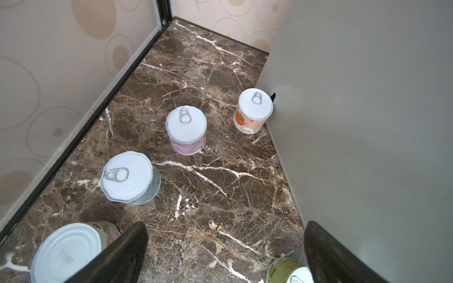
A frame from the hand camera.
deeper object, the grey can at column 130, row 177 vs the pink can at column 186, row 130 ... The pink can
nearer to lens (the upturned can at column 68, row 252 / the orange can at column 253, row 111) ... The upturned can
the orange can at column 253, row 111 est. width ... 7.0 centimetres
